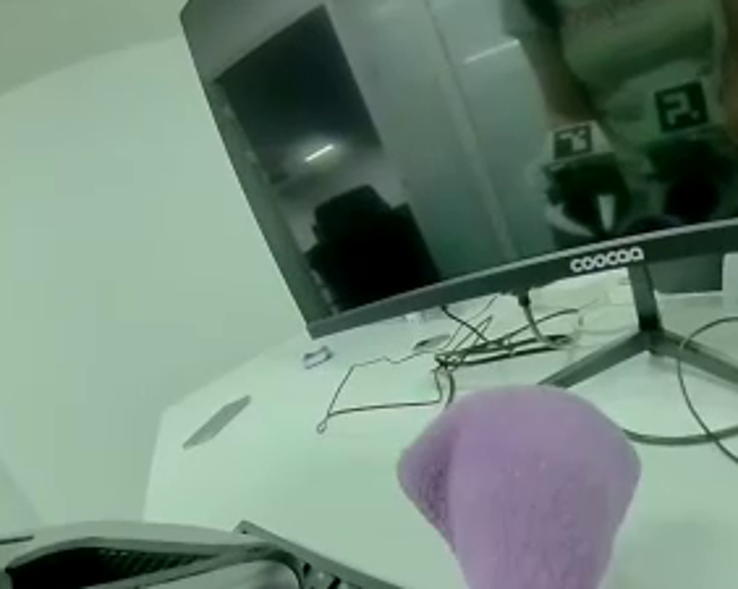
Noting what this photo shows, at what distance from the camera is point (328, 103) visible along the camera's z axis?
301 millimetres

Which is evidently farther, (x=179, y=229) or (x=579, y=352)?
(x=179, y=229)

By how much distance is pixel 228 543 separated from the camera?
0.11 metres

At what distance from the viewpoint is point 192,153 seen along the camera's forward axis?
7.105ft

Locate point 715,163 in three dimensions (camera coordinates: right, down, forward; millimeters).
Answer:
(158, -77, 146)

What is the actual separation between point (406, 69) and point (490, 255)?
12.9 centimetres

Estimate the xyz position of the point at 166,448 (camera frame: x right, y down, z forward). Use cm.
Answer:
(-43.6, 28.8, 80.3)

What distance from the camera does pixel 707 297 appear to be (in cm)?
31.6

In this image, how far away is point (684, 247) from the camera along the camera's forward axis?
16.7 centimetres

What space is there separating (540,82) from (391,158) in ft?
0.37

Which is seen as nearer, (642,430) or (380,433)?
(642,430)

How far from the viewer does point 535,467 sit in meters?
0.09

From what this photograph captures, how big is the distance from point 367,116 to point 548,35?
5.10 inches

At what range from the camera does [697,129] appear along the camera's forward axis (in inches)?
5.86

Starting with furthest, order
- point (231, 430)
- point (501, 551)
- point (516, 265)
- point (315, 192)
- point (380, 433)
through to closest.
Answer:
point (231, 430) → point (380, 433) → point (315, 192) → point (516, 265) → point (501, 551)

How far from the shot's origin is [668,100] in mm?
155

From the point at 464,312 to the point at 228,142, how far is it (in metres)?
0.49
